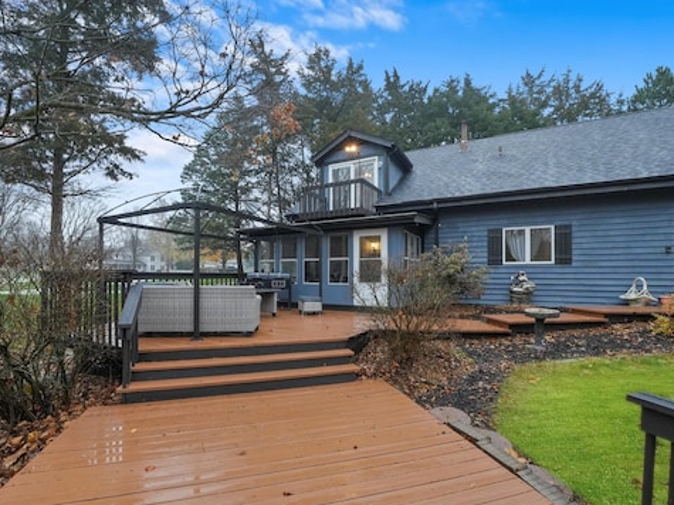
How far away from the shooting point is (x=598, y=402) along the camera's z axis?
4.09 m

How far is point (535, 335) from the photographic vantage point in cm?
669

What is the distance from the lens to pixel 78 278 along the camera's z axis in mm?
4246

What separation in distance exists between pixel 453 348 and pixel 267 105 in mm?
4885

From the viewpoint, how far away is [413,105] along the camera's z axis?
950 inches

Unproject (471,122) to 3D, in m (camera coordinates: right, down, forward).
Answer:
(7.82, -7.49, 22.51)

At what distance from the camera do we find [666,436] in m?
1.71

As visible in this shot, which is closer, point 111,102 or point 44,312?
point 44,312

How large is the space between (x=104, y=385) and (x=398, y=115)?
23.1 m

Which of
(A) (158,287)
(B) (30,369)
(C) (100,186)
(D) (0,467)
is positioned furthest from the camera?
(C) (100,186)

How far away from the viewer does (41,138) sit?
5.04 meters

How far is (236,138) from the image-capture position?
6622 millimetres

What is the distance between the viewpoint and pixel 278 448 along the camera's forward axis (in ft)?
9.82

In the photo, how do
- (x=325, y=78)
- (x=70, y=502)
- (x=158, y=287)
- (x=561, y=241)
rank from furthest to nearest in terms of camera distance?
(x=325, y=78)
(x=561, y=241)
(x=158, y=287)
(x=70, y=502)

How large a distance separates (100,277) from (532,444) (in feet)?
16.6

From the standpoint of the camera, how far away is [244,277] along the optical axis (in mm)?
9838

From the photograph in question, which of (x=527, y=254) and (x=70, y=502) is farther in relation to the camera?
(x=527, y=254)

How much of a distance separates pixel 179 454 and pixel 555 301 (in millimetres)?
9739

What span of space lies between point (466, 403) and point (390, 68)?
24272mm

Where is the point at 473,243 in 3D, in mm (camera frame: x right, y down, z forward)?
(3848, -230, 10751)

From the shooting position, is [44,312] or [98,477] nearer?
[98,477]

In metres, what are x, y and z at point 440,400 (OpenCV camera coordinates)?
(1.21, 1.75, 4.33)

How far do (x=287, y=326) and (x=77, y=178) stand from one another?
5.46m
